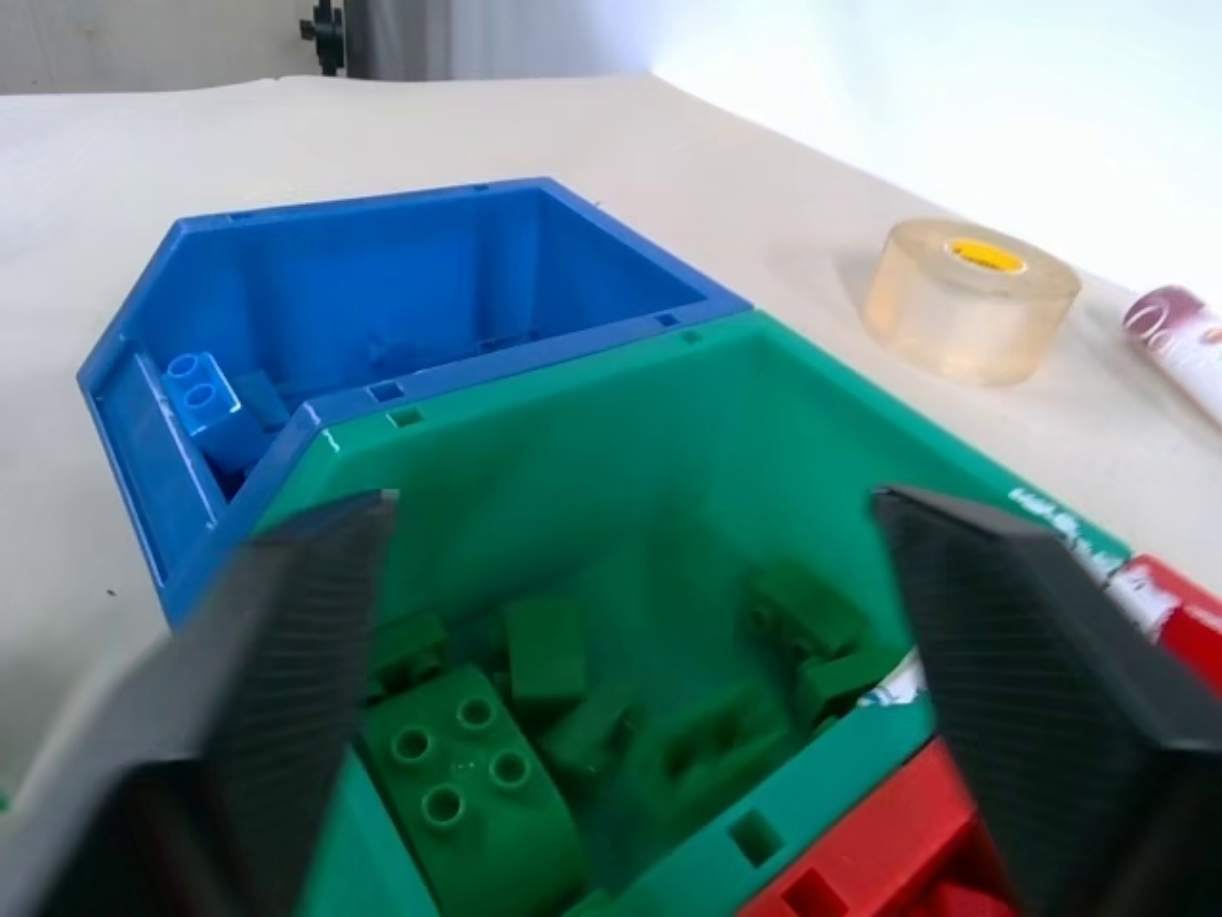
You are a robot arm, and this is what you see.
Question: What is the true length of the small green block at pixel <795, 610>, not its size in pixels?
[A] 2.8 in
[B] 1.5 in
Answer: B

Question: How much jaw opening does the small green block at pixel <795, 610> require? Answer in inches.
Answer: 0.9 in

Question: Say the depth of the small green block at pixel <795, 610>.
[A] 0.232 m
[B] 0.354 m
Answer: A

